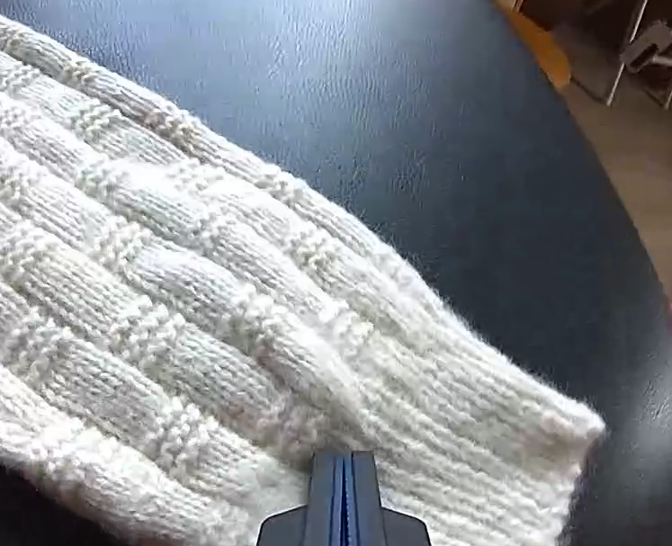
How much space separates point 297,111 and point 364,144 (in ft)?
0.089

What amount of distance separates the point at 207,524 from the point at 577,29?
1.627 meters

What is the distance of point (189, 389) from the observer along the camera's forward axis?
12.3 cm

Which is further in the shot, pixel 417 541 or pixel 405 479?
pixel 405 479

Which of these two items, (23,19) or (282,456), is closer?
(282,456)

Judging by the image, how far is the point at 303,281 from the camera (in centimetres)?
14.4

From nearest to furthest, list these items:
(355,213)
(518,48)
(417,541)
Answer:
1. (417,541)
2. (355,213)
3. (518,48)

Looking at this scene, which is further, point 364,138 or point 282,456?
point 364,138

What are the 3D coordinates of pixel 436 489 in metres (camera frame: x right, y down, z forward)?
(0.026, 0.055, 0.132)

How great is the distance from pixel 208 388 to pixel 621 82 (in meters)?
1.617

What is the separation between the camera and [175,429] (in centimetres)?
11.8

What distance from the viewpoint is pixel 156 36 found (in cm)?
19.4

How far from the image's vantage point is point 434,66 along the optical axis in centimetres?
23.5

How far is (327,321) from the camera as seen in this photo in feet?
0.458

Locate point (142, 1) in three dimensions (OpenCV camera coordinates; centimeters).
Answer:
(-8.0, -11.5, 20.3)

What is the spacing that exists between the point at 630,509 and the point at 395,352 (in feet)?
0.347

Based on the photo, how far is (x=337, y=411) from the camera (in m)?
0.129

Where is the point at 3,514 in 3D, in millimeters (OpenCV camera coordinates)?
(-79, 56, 105)

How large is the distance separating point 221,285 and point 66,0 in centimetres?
15.7

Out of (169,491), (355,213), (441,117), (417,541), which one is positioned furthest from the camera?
(441,117)

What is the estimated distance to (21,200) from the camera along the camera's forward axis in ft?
0.434

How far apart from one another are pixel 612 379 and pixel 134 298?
0.532ft

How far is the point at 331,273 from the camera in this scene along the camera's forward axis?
0.148m
